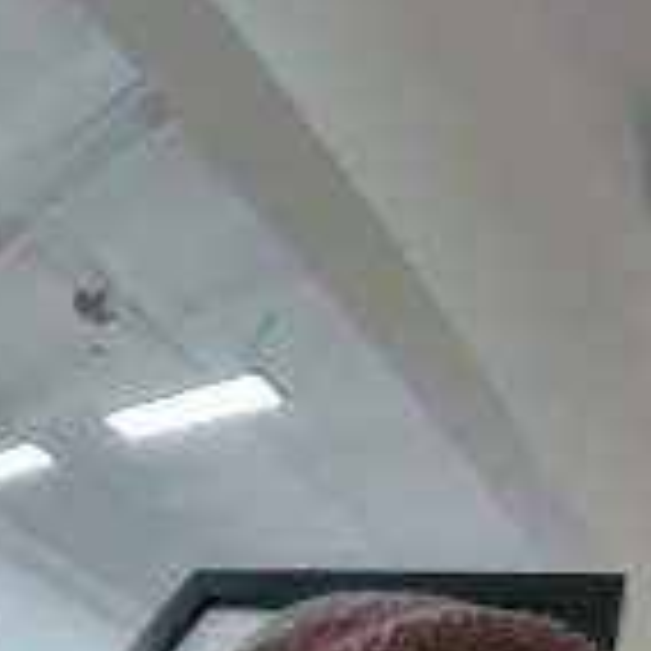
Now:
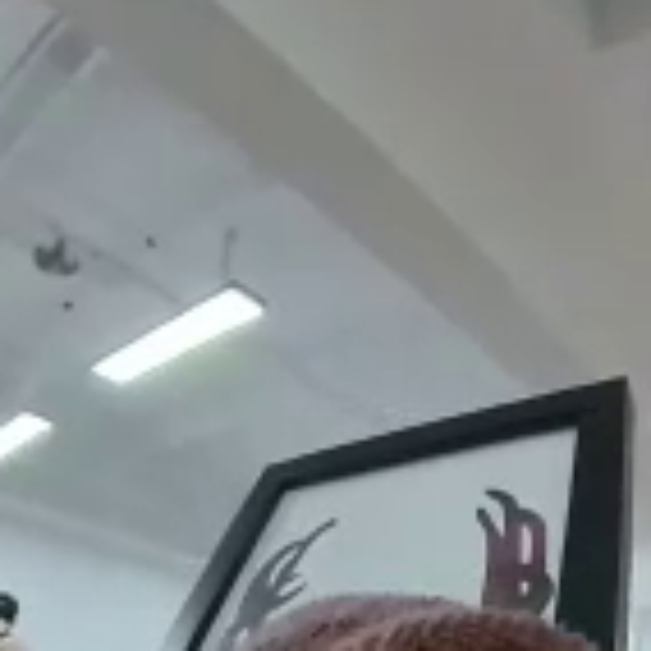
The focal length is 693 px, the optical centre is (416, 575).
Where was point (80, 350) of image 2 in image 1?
[98, 396]
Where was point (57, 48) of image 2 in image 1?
[140, 106]
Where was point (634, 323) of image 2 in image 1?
[636, 482]
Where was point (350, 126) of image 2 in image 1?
[398, 249]
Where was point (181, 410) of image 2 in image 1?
[181, 476]
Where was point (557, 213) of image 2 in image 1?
[581, 368]
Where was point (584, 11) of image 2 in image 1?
[644, 178]
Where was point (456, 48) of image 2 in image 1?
[515, 192]
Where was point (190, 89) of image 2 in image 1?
[252, 180]
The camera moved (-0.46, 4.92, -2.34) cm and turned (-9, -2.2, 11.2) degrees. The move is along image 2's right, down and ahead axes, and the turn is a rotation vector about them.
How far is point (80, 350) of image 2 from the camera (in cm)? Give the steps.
Match in image 1: (98, 396)
Lens distortion: too large to triangulate
Estimated depth ≈ 483.5 cm
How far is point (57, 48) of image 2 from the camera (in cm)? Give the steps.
Match in image 1: (140, 106)
Lens distortion: too large to triangulate
Estimated depth ≈ 233.0 cm
